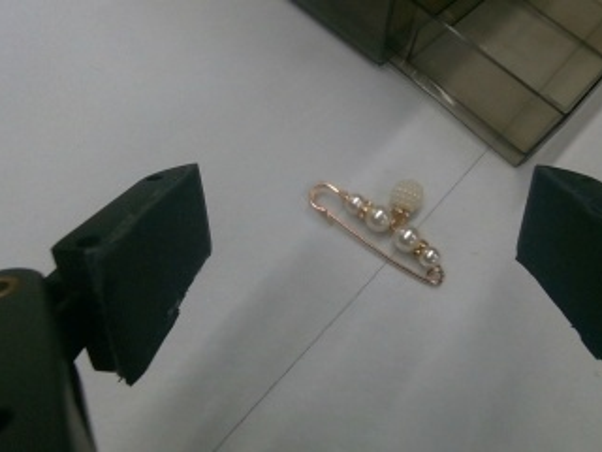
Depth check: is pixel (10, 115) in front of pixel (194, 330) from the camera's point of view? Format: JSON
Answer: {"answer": false}
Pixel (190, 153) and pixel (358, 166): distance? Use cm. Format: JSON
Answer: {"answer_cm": 7}
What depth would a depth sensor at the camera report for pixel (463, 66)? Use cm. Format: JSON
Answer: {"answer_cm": 15}
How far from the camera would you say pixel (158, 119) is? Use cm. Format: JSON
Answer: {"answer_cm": 17}
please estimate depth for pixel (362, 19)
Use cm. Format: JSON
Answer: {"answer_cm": 16}
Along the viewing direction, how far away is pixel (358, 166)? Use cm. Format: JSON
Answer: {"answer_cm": 16}
